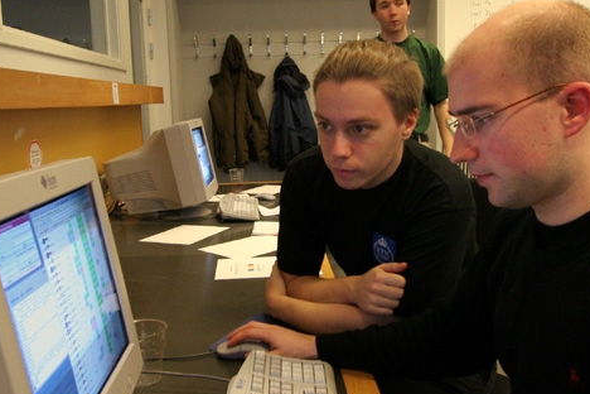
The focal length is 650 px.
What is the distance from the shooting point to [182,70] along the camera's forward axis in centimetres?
489

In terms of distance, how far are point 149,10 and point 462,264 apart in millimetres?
3545

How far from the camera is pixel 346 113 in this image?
1386mm

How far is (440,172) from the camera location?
1464 mm

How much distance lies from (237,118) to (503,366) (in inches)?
152

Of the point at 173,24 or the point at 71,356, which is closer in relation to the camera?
the point at 71,356

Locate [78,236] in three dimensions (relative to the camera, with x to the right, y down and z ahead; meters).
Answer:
(-0.28, 0.05, 0.81)

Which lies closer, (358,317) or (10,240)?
(10,240)

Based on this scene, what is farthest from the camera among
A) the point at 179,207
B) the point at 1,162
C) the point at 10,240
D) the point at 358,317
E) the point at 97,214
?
the point at 179,207

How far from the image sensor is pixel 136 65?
4.09m

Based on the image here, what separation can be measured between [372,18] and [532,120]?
422cm

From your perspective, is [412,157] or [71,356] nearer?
[71,356]

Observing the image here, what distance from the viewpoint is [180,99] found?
4.89 meters

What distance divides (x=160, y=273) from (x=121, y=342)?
0.89m

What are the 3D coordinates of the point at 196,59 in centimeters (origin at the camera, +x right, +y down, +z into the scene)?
(-75, -101, 491)

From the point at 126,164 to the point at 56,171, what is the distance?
1926 mm

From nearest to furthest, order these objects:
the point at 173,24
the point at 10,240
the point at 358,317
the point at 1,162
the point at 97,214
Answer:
the point at 10,240 < the point at 97,214 < the point at 358,317 < the point at 1,162 < the point at 173,24

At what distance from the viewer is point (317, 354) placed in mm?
1149

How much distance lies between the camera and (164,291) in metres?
1.61

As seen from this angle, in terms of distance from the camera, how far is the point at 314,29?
4.96m

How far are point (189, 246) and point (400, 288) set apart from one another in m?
1.00

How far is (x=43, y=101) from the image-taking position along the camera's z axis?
66.7 inches

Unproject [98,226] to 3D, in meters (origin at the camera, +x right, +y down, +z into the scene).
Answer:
(-0.28, 0.04, 0.92)
